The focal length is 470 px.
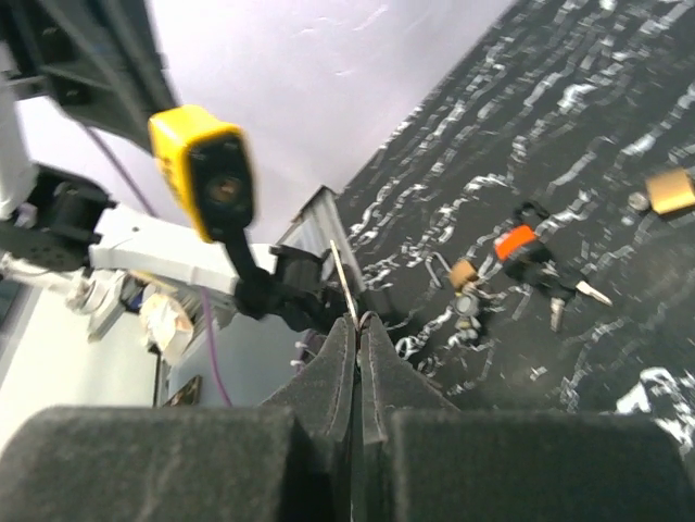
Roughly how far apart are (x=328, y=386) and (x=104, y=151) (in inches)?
30.84

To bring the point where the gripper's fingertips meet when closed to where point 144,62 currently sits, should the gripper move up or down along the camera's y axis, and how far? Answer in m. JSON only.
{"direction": "up", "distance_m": 0.112}

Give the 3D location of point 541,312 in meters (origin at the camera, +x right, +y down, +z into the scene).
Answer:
(0.188, 0.050, 0.447)

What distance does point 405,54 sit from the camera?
76.8 cm

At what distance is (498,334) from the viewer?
18.54 inches

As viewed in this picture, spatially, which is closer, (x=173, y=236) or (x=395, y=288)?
(x=173, y=236)

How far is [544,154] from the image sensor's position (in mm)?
534

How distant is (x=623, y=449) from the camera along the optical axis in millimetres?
31

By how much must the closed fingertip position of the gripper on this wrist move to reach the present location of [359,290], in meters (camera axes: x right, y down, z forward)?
(0.014, 0.022, 0.524)

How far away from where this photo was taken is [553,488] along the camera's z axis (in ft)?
0.097

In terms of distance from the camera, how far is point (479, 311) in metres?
0.496

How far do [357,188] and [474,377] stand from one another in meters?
0.430

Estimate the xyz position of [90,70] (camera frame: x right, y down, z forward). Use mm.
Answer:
(-125, -93, 233)

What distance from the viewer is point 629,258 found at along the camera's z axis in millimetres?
407

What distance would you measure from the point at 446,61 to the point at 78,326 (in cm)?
275.6

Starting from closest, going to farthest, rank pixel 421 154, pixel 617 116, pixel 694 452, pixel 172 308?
pixel 694 452 → pixel 617 116 → pixel 421 154 → pixel 172 308

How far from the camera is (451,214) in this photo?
604 millimetres

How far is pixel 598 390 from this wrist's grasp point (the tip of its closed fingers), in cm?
31.7

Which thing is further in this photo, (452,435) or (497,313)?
(497,313)

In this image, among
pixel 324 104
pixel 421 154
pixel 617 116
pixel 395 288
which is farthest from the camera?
pixel 324 104

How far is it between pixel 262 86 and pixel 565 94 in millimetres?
451

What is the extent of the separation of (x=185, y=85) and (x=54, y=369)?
2.335 meters

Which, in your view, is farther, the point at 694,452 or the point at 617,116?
the point at 617,116

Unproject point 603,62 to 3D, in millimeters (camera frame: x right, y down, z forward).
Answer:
(295, -228, 529)

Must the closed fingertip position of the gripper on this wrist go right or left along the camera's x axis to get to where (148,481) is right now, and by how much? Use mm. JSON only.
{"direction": "left", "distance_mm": 17}

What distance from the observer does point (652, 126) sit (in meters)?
0.448

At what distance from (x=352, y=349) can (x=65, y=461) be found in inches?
3.23
